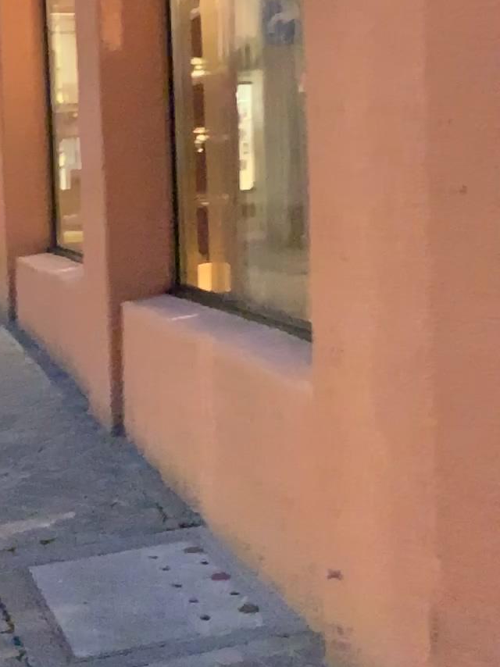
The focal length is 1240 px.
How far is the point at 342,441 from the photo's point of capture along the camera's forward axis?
296 centimetres

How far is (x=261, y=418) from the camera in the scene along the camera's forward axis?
3648mm

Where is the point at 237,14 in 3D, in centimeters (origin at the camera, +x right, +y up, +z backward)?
(-5, 124, -475)

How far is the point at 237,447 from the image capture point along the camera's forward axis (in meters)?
3.89

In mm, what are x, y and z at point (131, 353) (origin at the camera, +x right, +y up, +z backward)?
(-472, -78, -5060)

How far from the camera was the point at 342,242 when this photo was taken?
2843 millimetres

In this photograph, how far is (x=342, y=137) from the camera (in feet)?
9.22

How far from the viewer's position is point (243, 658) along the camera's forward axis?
3.21 m

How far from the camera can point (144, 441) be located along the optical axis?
4983 mm

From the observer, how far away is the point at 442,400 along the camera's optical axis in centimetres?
245

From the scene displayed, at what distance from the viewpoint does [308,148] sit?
2.96 metres
